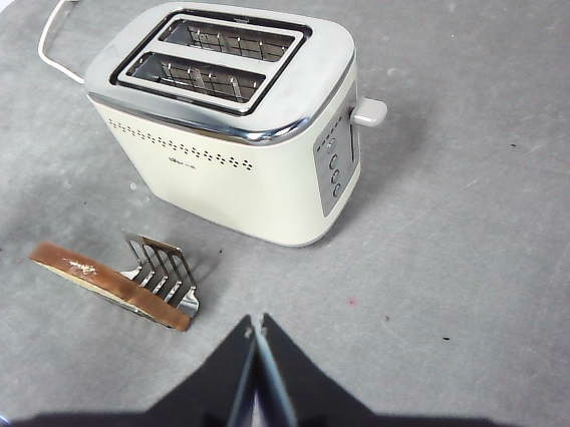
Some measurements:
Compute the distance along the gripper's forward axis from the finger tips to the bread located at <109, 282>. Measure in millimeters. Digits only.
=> 222
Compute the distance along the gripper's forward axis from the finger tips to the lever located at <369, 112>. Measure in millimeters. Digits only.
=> 303
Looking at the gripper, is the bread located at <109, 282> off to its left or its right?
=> left
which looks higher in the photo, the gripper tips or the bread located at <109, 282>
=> the bread located at <109, 282>
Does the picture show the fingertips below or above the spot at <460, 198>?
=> below
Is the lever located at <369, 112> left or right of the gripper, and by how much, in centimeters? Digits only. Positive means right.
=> +9.8
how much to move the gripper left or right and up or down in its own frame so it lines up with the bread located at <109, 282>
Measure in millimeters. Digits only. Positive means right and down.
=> (-118, +92)
